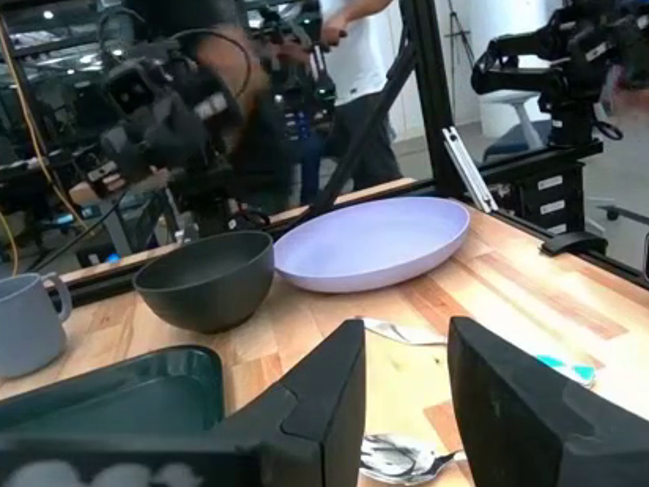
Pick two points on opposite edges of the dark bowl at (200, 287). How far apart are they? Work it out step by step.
Actual span ≈ 13.1 cm
Opposite edges: (155, 313), (273, 254)
Span in the image = √((273 − 155)² + (313 − 254)²) = 132 px
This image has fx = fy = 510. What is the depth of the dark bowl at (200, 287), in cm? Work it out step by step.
Distance = focal length × actual span ÷ span in the image = 510 × 13.1 ÷ 132 = 50.6 cm
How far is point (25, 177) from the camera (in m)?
3.810
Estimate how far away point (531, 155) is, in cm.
86.2
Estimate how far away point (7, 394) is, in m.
0.509
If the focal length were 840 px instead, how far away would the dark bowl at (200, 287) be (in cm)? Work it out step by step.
Distance = focal length × actual span ÷ span in the image = 840 × 13.1 ÷ 132 = 83.4 cm
